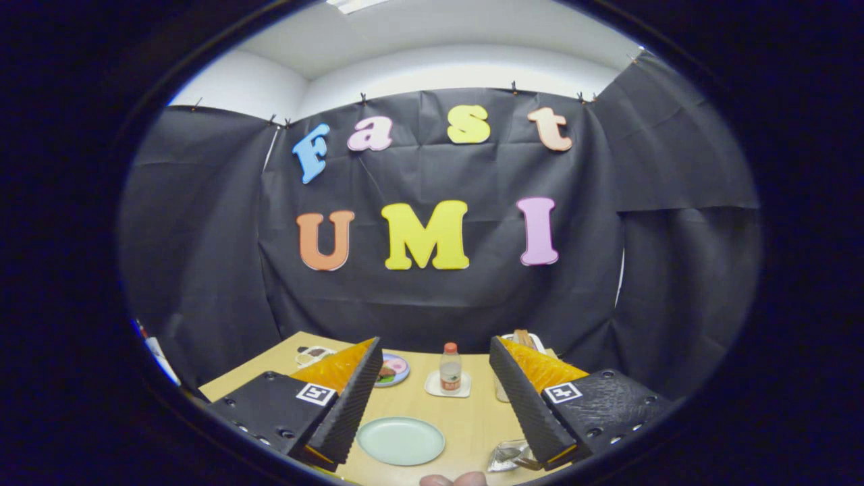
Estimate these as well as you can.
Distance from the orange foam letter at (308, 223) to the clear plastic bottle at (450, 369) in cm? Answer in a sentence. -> The estimated distance from the orange foam letter at (308, 223) to the clear plastic bottle at (450, 369) is 93.4 cm.
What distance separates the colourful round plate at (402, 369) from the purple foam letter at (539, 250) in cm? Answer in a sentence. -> Going straight from the colourful round plate at (402, 369) to the purple foam letter at (539, 250) covers 72.9 cm.
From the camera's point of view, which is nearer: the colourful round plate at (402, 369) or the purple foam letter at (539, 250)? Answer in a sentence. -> Comparing how far the colourful round plate at (402, 369) and the purple foam letter at (539, 250) are from the camera, the nearer is the colourful round plate.
